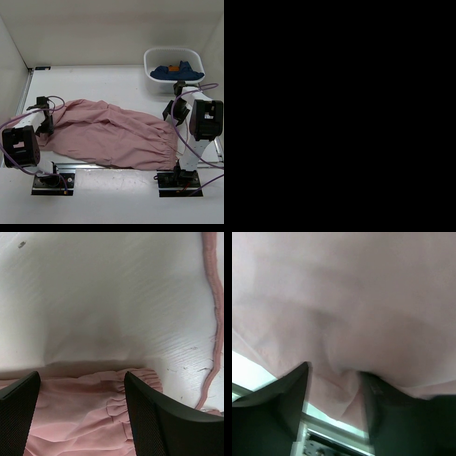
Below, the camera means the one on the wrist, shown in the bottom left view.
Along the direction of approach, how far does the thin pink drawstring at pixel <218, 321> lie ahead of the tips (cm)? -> About 2.1 centimeters
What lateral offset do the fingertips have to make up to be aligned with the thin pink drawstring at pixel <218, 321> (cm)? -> Right 9.6 centimeters
